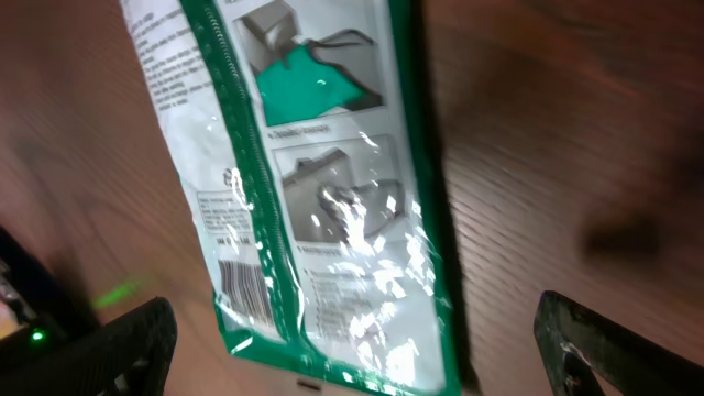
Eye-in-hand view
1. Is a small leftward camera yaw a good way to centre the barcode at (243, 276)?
yes
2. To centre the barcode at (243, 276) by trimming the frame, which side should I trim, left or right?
right
